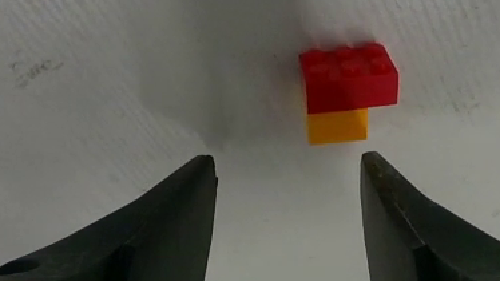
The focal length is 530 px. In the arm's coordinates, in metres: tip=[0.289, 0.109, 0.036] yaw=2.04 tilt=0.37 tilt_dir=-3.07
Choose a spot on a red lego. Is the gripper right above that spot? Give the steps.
Red lego: at (349, 75)
Where the gripper would land: (282, 141)
Gap right in the picture ~ 0.017 m
Gap up in the picture ~ 0.029 m
Picture right, in the arm's axes = (cos(yaw), sin(yaw)) = (cos(2.04), sin(2.04)) = (-0.452, 0.892)
Picture up, in the arm's axes = (-sin(yaw), cos(yaw)) = (-0.892, -0.452)
Move = gap right * picture right + gap up * picture up = 0.017 * (-0.452, 0.892) + 0.029 * (-0.892, -0.452) = (-0.034, 0.002) m
New position = tip + move = (0.289, 0.109) + (-0.034, 0.002) = (0.255, 0.111) m
Distance to move = sqrt((-0.034)**2 + 0.002**2) = 0.034 m
Lined up (within 0.02 m)? 0.034 >= 0.02, so no
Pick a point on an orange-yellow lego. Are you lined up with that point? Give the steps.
Orange-yellow lego: at (338, 126)
Where the gripper would land: (282, 141)
Gap right in the picture ~ 0.013 m
Gap up in the picture ~ 0.013 m
Picture right, in the arm's axes = (cos(yaw), sin(yaw)) = (cos(2.04), sin(2.04)) = (-0.452, 0.892)
Picture up, in the arm's axes = (-sin(yaw), cos(yaw)) = (-0.892, -0.452)
Move = gap right * picture right + gap up * picture up = 0.013 * (-0.452, 0.892) + 0.013 * (-0.892, -0.452) = (-0.017, 0.006) m
New position = tip + move = (0.289, 0.109) + (-0.017, 0.006) = (0.272, 0.115) m
Distance to move = sqrt((-0.017)**2 + 0.006**2) = 0.018 m
Lined up (within 0.02 m)? 0.018 < 0.02, so yes
